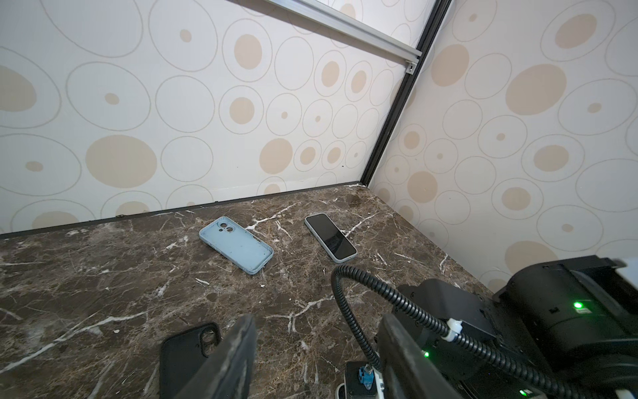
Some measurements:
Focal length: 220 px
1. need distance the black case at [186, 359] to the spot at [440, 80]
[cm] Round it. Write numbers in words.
Eighty-seven centimetres
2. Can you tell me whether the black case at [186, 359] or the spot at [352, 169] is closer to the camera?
The black case at [186, 359]
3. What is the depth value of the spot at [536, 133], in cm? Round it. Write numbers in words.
Fifty-four centimetres
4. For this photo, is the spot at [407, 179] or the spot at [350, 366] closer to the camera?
The spot at [350, 366]
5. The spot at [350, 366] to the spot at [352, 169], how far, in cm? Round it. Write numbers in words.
Sixty-nine centimetres
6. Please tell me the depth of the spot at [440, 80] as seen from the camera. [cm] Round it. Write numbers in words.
Sixty-nine centimetres
